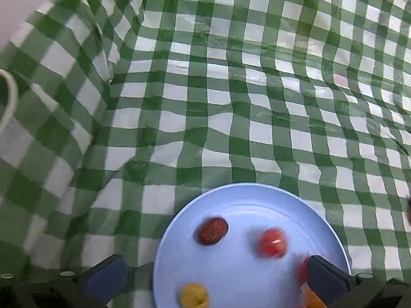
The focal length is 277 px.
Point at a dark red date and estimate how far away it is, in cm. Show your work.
Position in the image: (212, 231)
Edges: (199, 243), (223, 218)
Size in pixels = sqrt((223 - 199)**2 + (243 - 218)**2) = 35 px
Actual size ~ 3.3 cm
Depth = focal length * actual size / size in pixels = 277 * 3.3 / 35 = 26.1 cm
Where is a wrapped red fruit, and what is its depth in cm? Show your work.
Position in the image: (272, 243)
Edges: (256, 243), (287, 243)
Size in pixels = 287 - 256 = 31 px
Actual size ~ 3.1 cm
Depth = focal length * actual size / size in pixels = 277 * 3.1 / 31 = 27.7 cm
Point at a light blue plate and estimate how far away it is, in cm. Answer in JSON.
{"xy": [245, 199], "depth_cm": 28.5}
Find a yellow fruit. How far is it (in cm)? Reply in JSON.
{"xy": [193, 297], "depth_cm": 22.1}
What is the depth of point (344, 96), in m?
0.433
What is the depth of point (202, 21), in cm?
41.2
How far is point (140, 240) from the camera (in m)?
0.250
